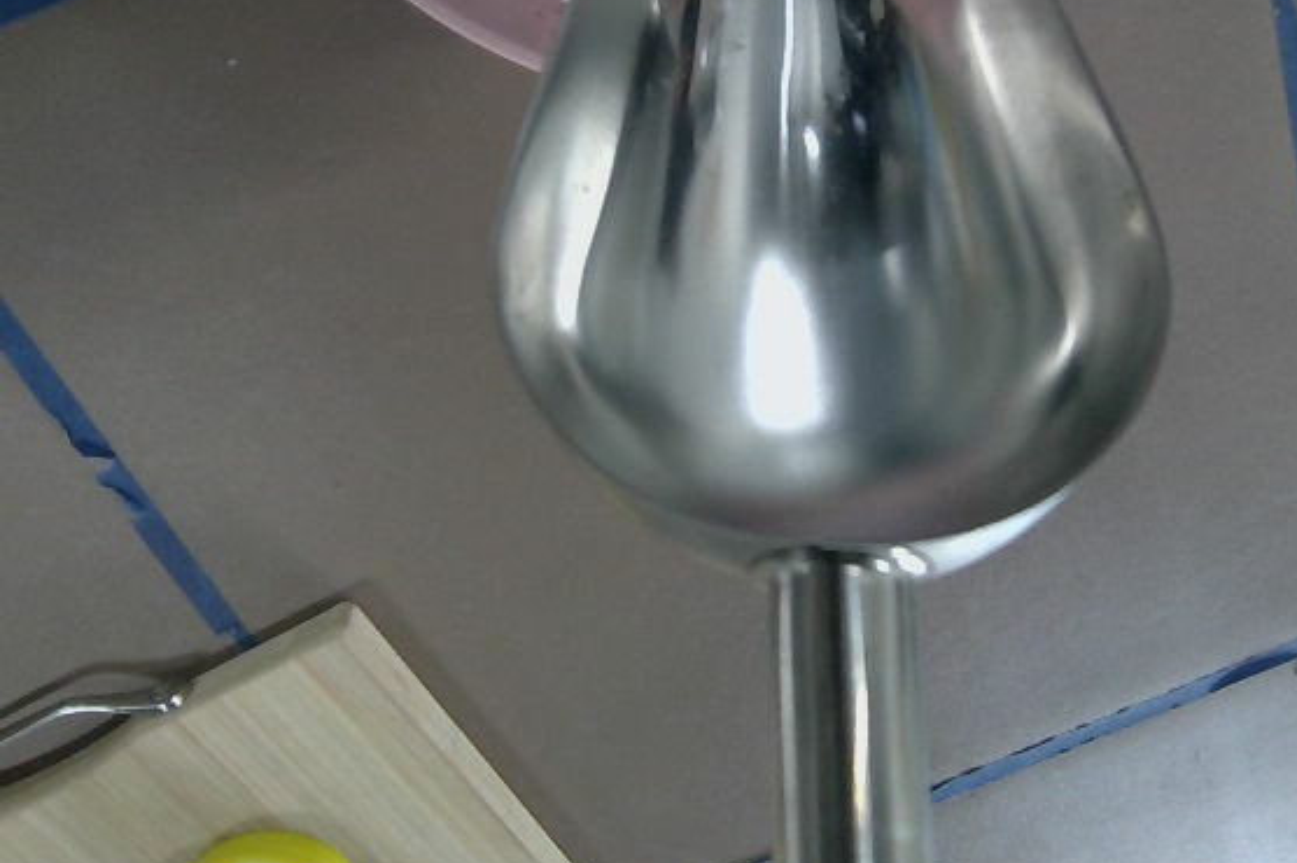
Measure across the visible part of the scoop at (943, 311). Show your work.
Actual size ≈ 8.4 cm
Endpoints: (605, 470), (1150, 214)
Size in pixels = √((1150 − 605)² + (470 − 214)²) = 602 px
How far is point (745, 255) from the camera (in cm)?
13.6
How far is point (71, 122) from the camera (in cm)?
30.0
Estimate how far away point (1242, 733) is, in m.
0.46
